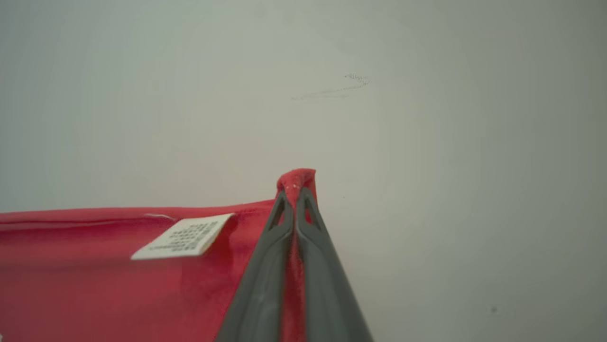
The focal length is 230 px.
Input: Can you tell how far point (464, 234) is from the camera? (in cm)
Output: approximately 27.4 cm
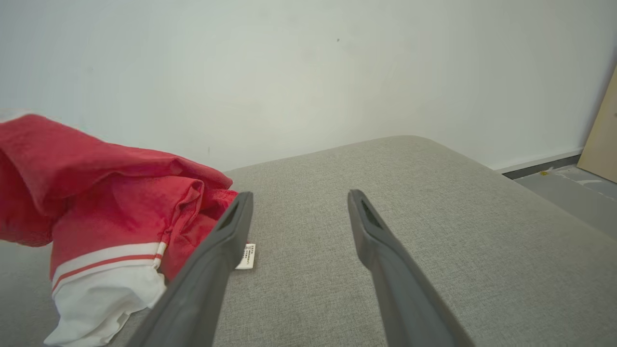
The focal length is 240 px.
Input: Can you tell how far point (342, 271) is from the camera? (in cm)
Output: approximately 22.3 cm
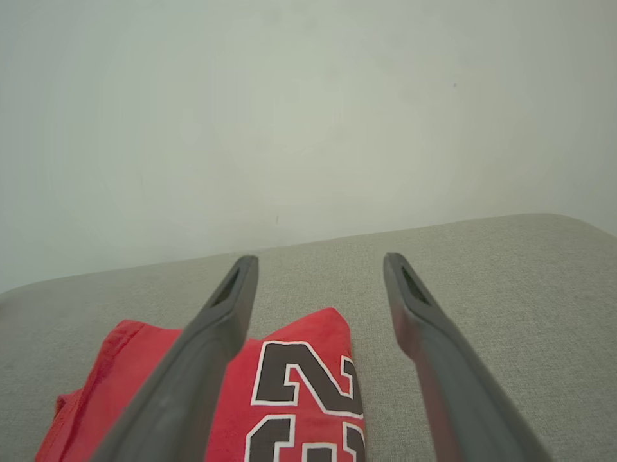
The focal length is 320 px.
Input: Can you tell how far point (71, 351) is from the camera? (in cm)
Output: approximately 34.3 cm
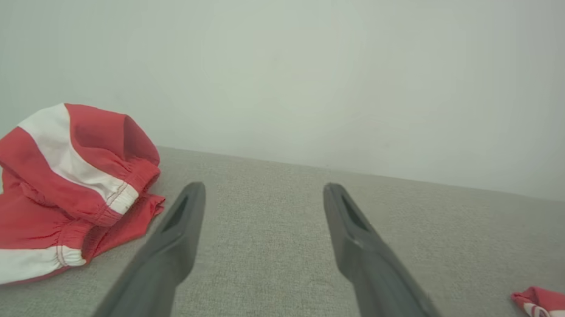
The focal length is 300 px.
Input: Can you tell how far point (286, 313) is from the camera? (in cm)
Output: approximately 21.4 cm
